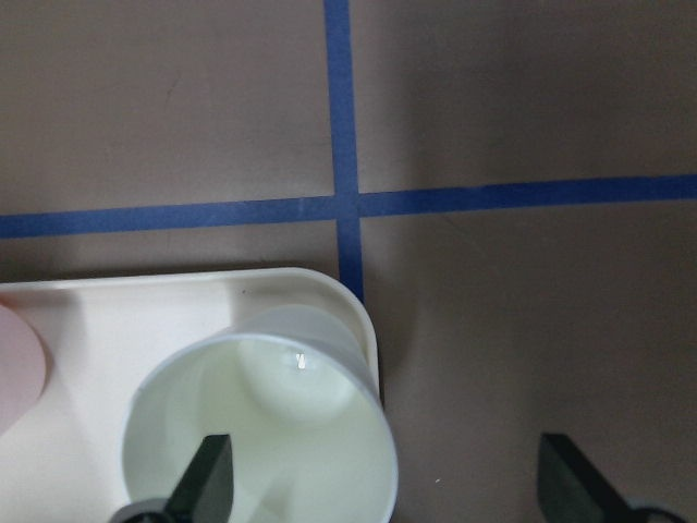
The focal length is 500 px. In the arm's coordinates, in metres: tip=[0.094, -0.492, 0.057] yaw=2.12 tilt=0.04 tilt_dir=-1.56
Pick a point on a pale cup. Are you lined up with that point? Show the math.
Pale cup: at (271, 403)
Where the gripper would land: (385, 382)
Gap right in the image ≈ -0.050 m
Gap up in the image ≈ -0.008 m
Image right, in the arm's axes = (cos(yaw), sin(yaw)) = (cos(2.12), sin(2.12)) = (-0.522, 0.853)
Image up, in the arm's axes = (-sin(yaw), cos(yaw)) = (-0.853, -0.522)
Move = gap right × image right + gap up × image up = -0.050 × (-0.522, 0.853) + (-0.008) × (-0.853, -0.522) = (0.033, -0.038) m
New position = tip + move = (0.094, -0.492) + (0.033, -0.038) = (0.127, -0.530) m
Distance to move = √(0.033² + (-0.038)²) = 0.050 m
Lined up (within 0.02 m)? 0.050 ≥ 0.02, so no
